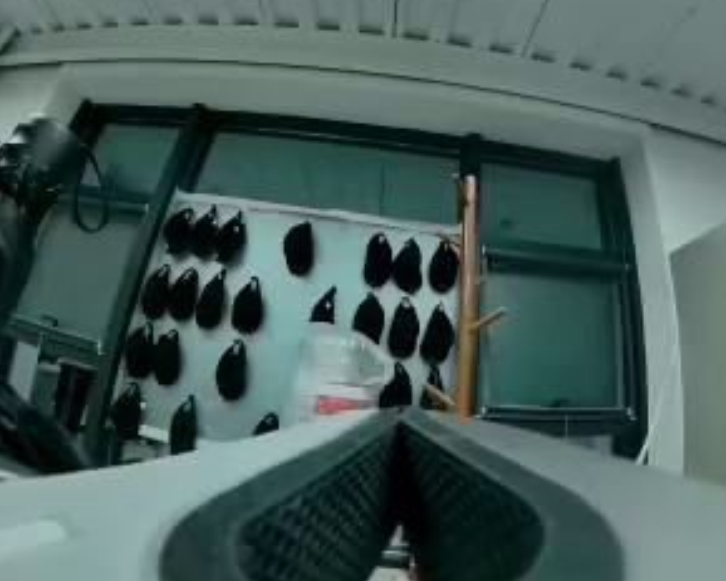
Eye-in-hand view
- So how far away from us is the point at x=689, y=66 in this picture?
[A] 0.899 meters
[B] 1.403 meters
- B
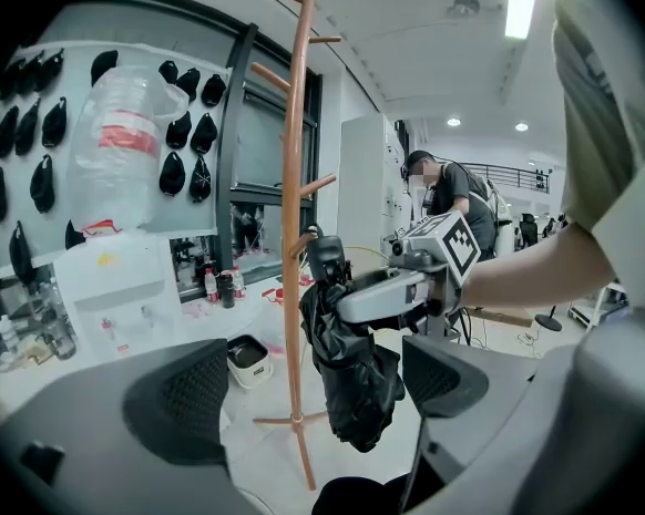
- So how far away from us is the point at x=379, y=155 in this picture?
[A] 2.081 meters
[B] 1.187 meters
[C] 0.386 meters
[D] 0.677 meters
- B
